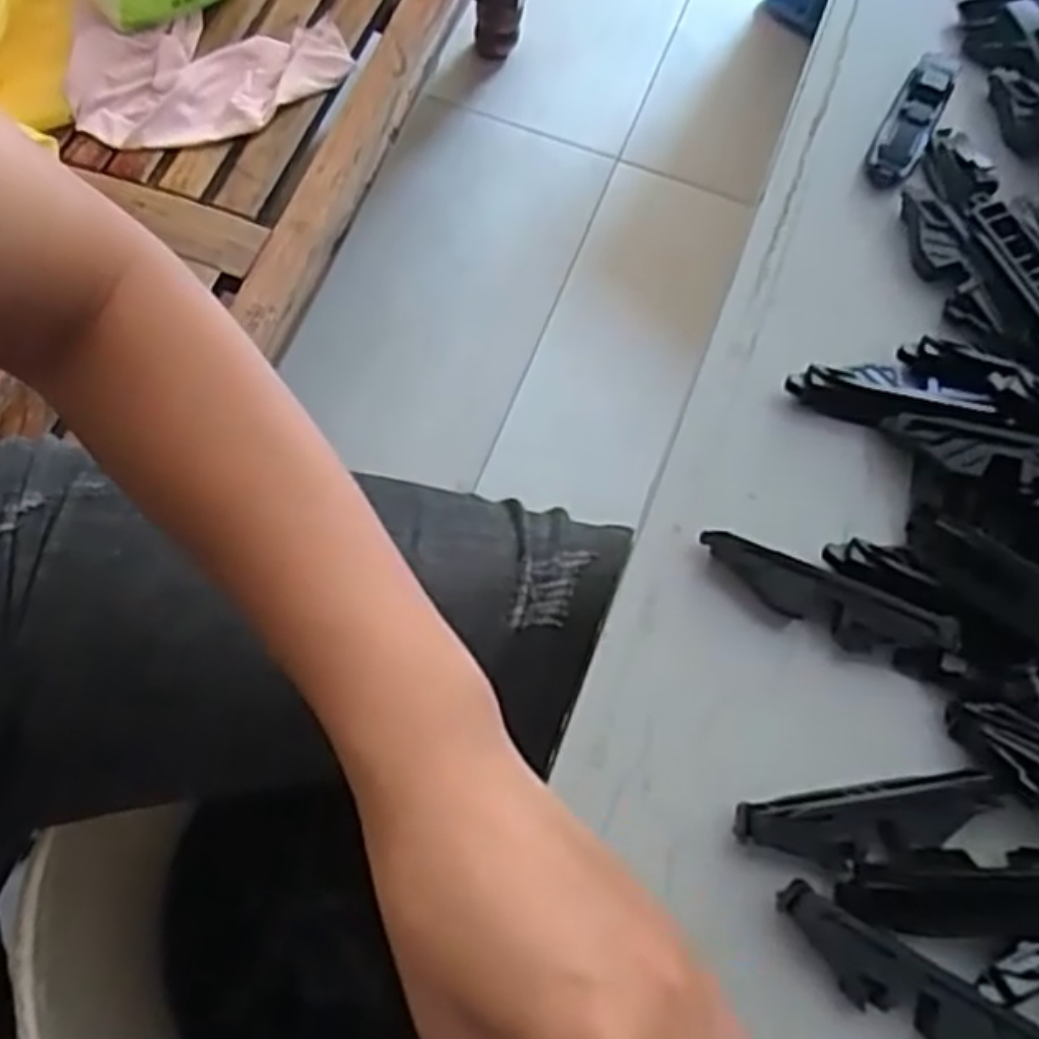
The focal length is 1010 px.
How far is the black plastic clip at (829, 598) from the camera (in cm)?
33.4
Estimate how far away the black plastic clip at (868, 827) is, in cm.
30.3
